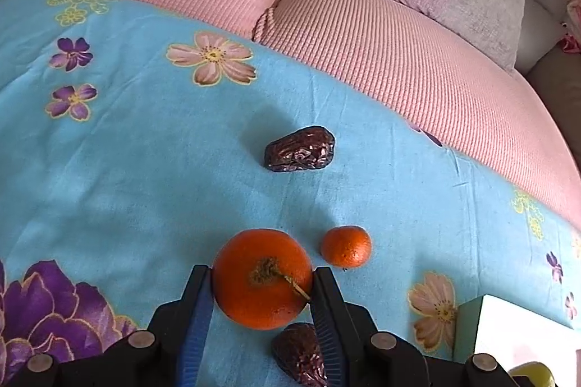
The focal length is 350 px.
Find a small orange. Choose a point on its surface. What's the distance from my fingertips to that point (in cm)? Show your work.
Where the fingertips would meet: pixel (257, 274), depth ~ 13.1 cm
Small orange: pixel (347, 245), depth ~ 21.9 cm
Forward = object depth - fingertip depth = 21.9 - 13.1 = 8.8 cm
Right of the fingertips ~ 5.9 cm
Down from the fingertips ~ 0.5 cm
Straight-line distance = sqrt(forward**2 + right**2 + down**2) = sqrt(8.8**2 + 5.9**2 + 0.5**2) = 10.6 cm
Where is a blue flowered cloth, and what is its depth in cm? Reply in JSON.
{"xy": [41, 187], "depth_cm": 19.9}
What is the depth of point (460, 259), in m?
0.279
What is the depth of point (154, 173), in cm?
23.4
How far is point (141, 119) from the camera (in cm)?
25.3
